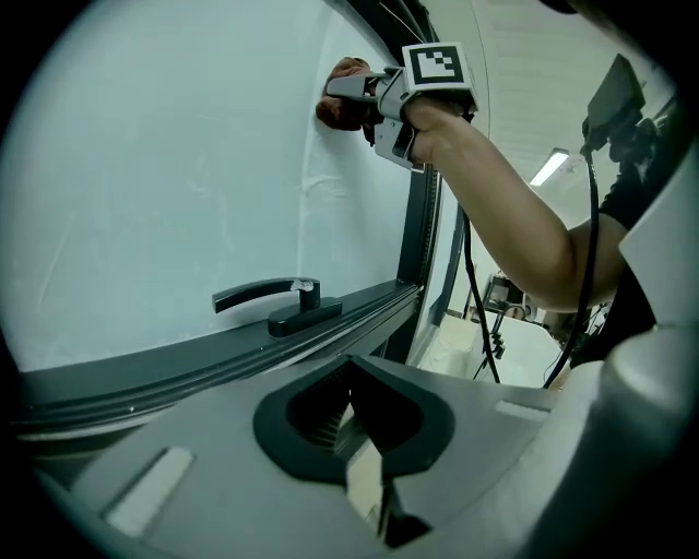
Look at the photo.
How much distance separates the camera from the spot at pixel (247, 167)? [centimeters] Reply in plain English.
The distance between the lens and the spot at pixel (247, 167) is 14.6 cm.

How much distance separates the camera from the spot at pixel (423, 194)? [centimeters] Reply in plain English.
The distance between the lens and the spot at pixel (423, 194) is 46.5 cm.

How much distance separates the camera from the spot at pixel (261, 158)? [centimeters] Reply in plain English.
The distance between the lens and the spot at pixel (261, 158) is 15.5 cm.

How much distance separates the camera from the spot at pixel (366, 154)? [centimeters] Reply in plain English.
The distance between the lens and the spot at pixel (366, 154) is 29.6 cm.

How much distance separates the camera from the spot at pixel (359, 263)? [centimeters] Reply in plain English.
The distance between the lens and the spot at pixel (359, 263) is 36.3 cm.

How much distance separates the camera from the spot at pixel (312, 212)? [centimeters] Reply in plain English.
The distance between the lens and the spot at pixel (312, 212) is 23.4 cm.

